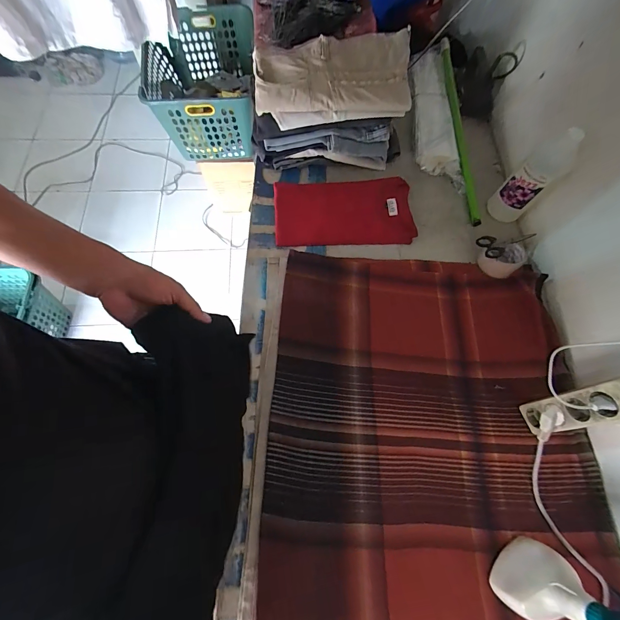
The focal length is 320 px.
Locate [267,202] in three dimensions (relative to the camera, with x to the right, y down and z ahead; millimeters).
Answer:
(-105, -266, 780)

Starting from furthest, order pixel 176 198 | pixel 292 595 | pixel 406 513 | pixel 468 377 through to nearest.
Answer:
pixel 176 198 → pixel 468 377 → pixel 406 513 → pixel 292 595

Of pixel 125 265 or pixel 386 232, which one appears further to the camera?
pixel 386 232

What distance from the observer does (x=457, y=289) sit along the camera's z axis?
2.328ft

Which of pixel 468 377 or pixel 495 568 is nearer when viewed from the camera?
pixel 495 568

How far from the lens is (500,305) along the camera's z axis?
0.688m

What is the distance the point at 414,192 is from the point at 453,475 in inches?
25.34

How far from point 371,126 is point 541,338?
1.974 ft

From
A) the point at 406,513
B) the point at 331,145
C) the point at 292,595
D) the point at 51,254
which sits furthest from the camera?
the point at 331,145

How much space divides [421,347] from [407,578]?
391 millimetres

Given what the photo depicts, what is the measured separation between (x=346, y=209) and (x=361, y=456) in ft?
1.765

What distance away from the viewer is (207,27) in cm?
132.7

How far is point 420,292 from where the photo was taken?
0.707 meters

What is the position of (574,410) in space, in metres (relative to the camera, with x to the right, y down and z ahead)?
(0.432, 0.164, 0.517)

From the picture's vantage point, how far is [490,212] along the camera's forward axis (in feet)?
2.673

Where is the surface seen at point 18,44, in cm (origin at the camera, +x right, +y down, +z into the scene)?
(-56.3, -51.2, 61.1)

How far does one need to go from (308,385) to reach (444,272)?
0.401m

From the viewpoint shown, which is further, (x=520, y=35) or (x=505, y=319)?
(x=520, y=35)

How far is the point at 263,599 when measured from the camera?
1.594 ft

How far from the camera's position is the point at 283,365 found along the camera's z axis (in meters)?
0.632

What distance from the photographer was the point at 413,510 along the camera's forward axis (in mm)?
547

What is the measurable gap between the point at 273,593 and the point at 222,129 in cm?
138.6

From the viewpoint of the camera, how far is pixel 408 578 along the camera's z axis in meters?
0.507
